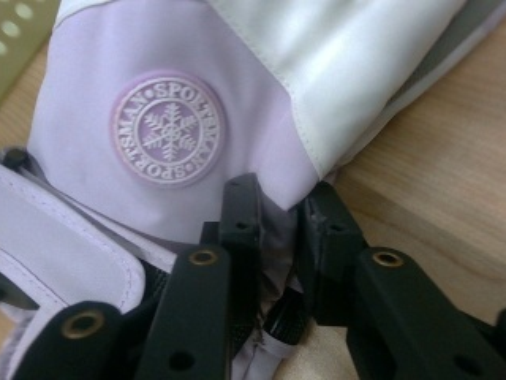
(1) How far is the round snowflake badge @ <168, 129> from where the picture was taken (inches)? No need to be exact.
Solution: It's 4 in away.
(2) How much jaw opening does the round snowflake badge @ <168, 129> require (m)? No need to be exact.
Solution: It measures about 0.03 m.
